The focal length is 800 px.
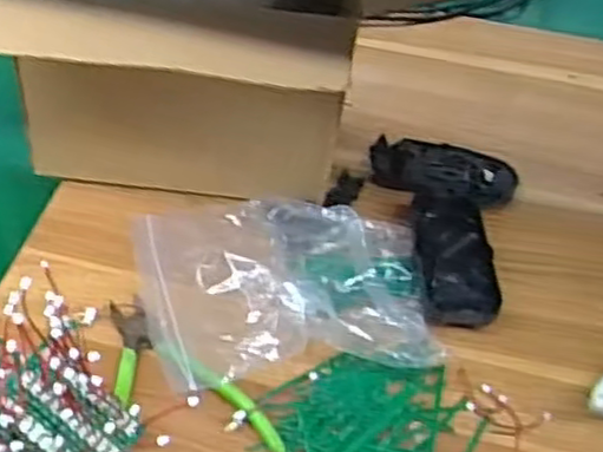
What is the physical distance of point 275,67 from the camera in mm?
484

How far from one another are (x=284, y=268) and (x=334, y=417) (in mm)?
114

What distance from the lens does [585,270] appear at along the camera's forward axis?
2.075 feet

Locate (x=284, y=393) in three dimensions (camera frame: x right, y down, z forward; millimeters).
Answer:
(-11, 107, 518)

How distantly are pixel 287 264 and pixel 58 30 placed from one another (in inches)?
8.67

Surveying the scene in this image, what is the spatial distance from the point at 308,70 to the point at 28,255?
0.251 meters

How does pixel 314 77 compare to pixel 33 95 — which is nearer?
pixel 314 77

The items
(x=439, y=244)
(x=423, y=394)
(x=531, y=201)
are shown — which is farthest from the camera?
(x=531, y=201)

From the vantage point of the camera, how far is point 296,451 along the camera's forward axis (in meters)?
0.483

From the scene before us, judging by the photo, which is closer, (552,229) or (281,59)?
(281,59)

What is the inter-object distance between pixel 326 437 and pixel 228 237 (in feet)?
0.538

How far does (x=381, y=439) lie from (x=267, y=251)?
0.511 ft

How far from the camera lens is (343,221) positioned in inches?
22.02

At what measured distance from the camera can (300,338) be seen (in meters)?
0.504

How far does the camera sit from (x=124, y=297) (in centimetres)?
55.7

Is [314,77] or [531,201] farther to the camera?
[531,201]

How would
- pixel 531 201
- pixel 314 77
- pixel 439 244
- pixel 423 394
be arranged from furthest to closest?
pixel 531 201 > pixel 439 244 > pixel 423 394 > pixel 314 77

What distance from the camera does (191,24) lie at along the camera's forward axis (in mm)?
508

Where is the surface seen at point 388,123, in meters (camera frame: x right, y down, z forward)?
(0.079, -0.094, 0.743)

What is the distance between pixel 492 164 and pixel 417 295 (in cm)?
15.6

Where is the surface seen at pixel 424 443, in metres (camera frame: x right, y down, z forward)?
(0.074, 0.133, 0.503)

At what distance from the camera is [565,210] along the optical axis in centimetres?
64.6

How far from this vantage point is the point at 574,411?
0.539m
